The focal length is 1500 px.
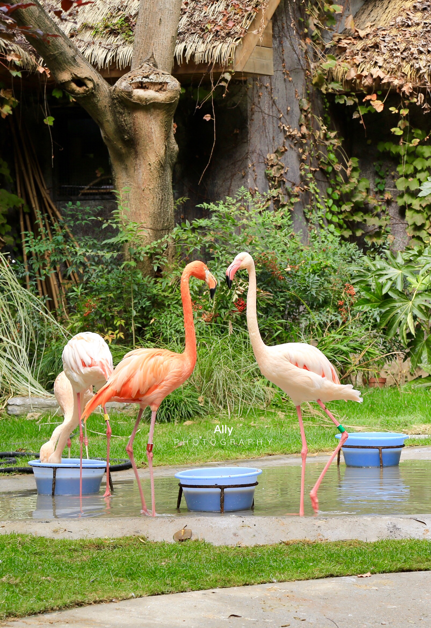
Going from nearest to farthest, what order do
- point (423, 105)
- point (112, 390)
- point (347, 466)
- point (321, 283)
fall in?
1. point (112, 390)
2. point (347, 466)
3. point (321, 283)
4. point (423, 105)

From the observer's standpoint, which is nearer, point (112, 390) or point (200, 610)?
point (200, 610)

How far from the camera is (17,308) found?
61.3ft

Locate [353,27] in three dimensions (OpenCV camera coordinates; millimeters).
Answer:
(2308, -4787, 25078)

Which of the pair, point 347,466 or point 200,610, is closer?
point 200,610

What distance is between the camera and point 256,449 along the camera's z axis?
13.5 meters

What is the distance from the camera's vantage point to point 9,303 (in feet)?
60.7

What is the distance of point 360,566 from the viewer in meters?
6.66

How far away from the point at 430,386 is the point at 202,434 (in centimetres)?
578

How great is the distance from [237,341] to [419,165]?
26.3ft

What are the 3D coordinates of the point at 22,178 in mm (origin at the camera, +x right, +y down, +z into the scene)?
(-3092, -2169, 23984)

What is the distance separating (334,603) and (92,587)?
1020 millimetres

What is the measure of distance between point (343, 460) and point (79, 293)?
289 inches

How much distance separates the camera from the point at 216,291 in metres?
19.7

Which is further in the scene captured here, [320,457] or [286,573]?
[320,457]

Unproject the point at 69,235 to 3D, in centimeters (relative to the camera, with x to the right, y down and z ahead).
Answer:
(-222, -120, 2273)

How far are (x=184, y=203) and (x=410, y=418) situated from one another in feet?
28.4

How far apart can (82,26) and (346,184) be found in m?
6.50

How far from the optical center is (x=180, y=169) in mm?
23766

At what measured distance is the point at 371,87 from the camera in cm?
2453

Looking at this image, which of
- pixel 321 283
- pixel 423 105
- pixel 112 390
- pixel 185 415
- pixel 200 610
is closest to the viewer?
pixel 200 610

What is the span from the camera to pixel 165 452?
13414 millimetres

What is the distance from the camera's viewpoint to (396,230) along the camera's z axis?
26.4 metres
